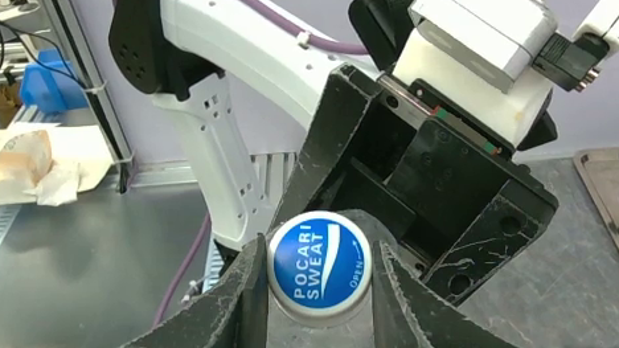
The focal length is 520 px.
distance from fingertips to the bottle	13 millimetres.
